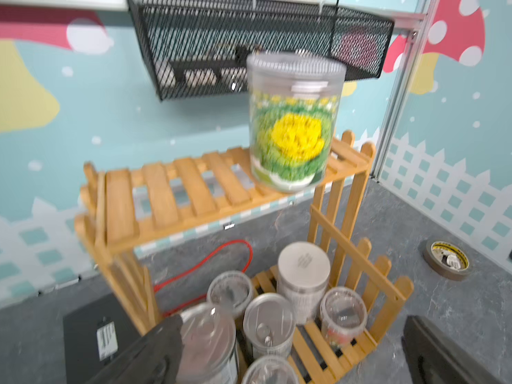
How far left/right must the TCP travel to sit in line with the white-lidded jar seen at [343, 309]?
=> 8.1 centimetres right
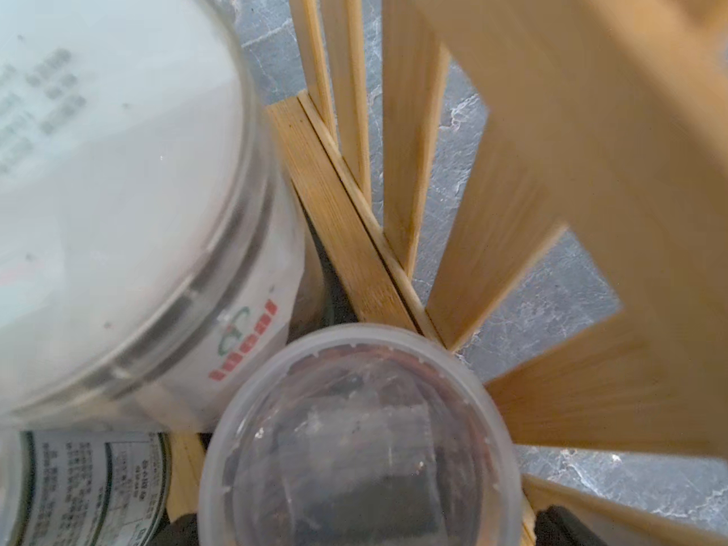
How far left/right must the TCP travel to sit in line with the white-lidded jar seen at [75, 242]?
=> 4.5 centimetres left
